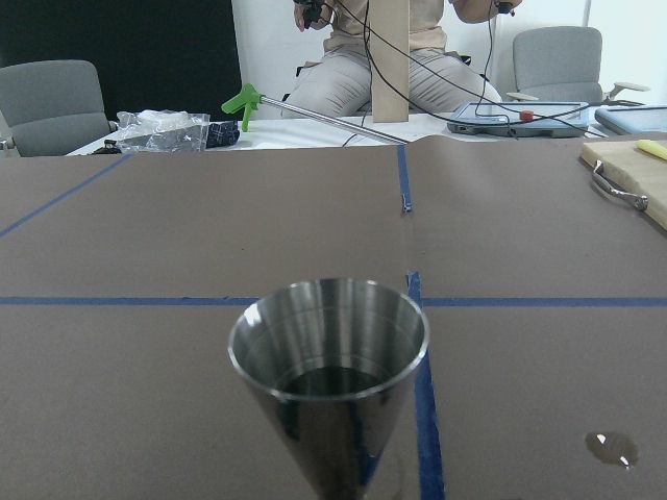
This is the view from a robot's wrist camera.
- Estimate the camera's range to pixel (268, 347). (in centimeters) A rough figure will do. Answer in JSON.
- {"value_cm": 13}
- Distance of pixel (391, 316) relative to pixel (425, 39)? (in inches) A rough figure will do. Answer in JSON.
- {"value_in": 66}
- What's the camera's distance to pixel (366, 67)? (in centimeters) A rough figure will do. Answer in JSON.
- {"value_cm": 156}
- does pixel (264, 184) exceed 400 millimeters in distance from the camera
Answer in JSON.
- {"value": true}
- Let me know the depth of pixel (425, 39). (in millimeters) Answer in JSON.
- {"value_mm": 1604}
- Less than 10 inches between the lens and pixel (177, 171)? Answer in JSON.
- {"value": false}
